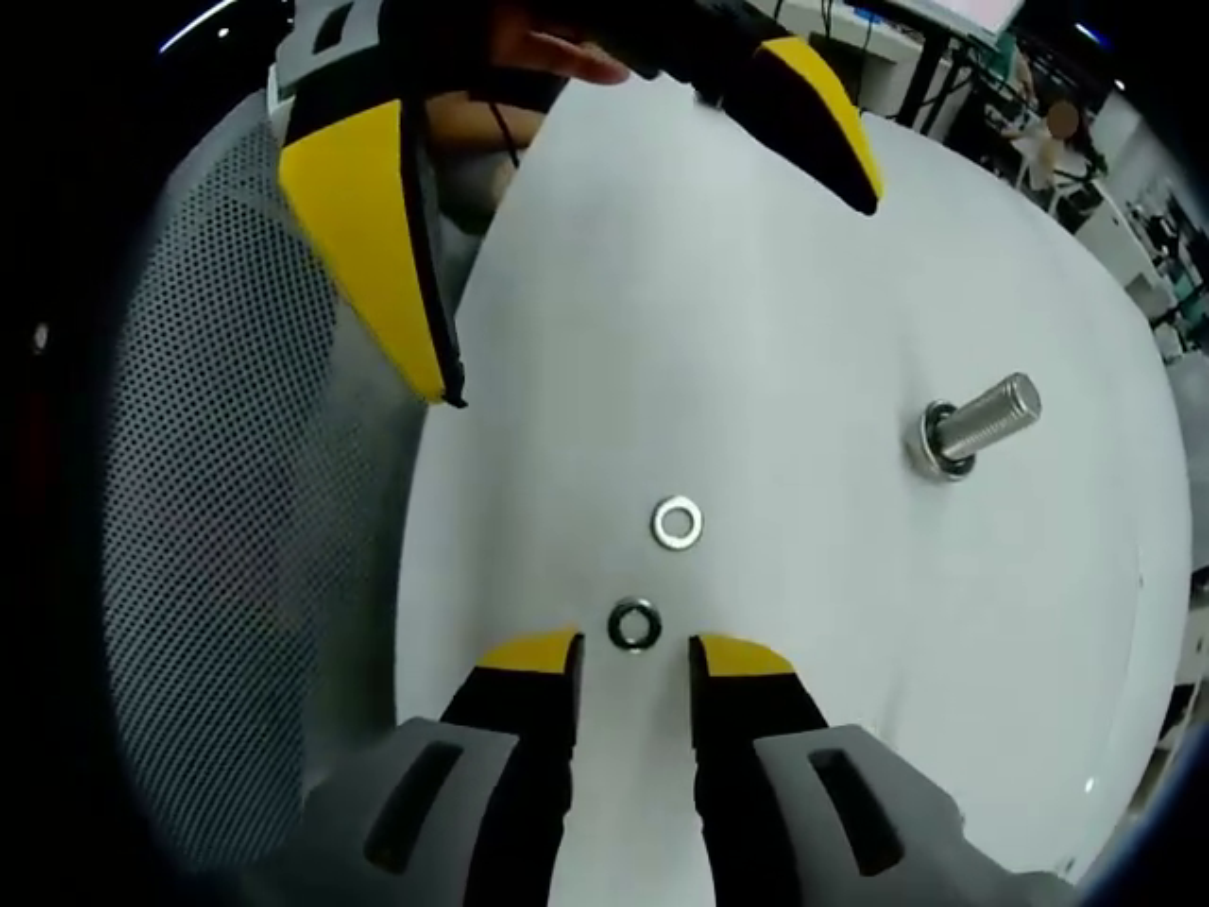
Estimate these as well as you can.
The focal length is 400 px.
Query: From the camera's view, which side of the large bolt at (951, 433) should I push, right or left, to slide it toward the small washer at (677, 505)?
a) left
b) right
Result: b
Query: After turning the image a quarter turn clockwise, would the small washer at (677, 505) sit above or below the large bolt at (951, 433)?
a) above
b) below
Result: a
